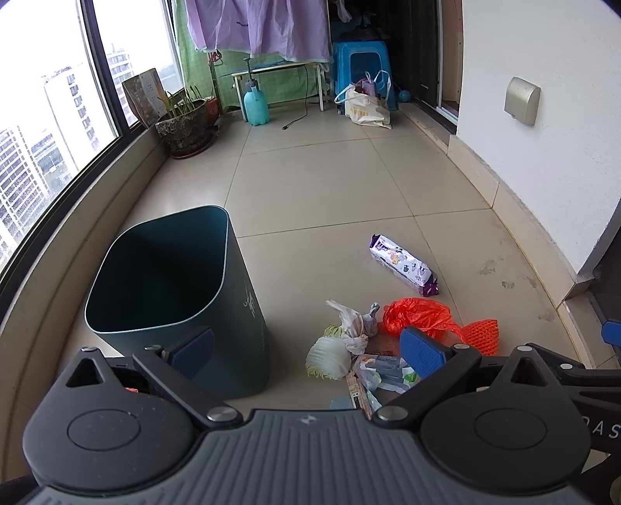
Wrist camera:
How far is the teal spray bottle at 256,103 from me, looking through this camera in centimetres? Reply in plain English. Its depth is about 138.9 cm.
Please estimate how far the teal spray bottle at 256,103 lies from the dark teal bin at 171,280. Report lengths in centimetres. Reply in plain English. 124.1 cm or so.
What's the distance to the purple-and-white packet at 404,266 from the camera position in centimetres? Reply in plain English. 58.8 cm from the camera.
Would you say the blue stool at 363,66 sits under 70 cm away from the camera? No
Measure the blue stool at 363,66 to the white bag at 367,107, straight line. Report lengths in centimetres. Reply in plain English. The distance is about 33.6 cm.
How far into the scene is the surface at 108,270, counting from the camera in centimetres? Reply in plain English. 37.4 cm or so.
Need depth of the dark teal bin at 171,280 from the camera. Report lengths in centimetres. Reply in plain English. I'd estimate 50.3 cm.
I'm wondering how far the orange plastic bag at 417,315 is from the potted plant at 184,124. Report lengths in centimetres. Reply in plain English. My estimate is 128.4 cm.
